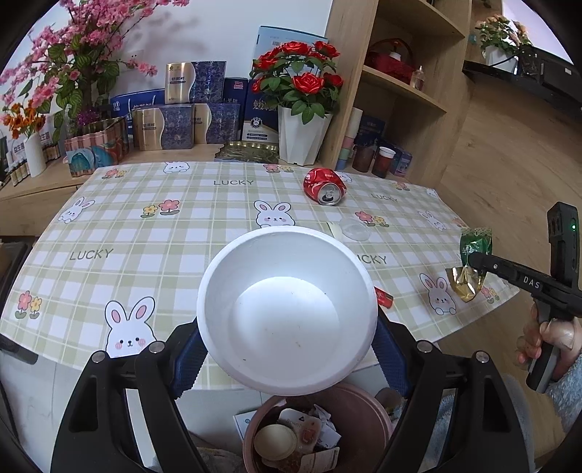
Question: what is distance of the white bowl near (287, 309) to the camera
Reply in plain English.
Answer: 0.114 m from the camera.

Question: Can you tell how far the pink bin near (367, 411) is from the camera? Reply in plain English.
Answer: I'd say 0.317 m.

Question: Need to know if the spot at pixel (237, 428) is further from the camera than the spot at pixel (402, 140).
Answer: No

